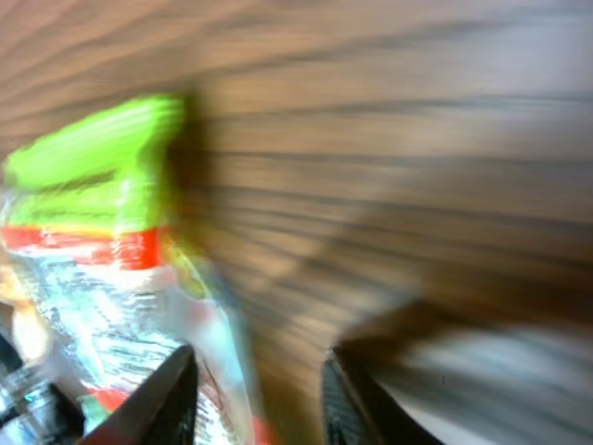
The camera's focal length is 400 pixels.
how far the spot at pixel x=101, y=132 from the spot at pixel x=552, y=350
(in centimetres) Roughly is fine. Roughly 10 centimetres.
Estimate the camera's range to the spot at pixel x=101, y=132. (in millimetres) Roughly 92 millimetres.
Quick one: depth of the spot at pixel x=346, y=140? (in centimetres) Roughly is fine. Roughly 7 centimetres.
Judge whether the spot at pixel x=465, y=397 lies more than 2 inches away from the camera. Yes.
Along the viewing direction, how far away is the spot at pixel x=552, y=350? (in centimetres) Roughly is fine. Roughly 6 centimetres.
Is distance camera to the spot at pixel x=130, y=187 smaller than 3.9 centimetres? No.
